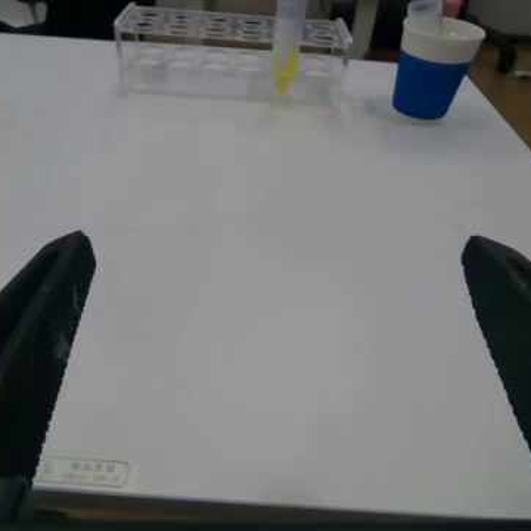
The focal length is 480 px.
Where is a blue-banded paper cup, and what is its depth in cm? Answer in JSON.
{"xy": [438, 53], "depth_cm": 45.1}
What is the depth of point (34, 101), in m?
0.49
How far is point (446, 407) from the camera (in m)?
0.26
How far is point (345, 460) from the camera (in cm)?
22.9
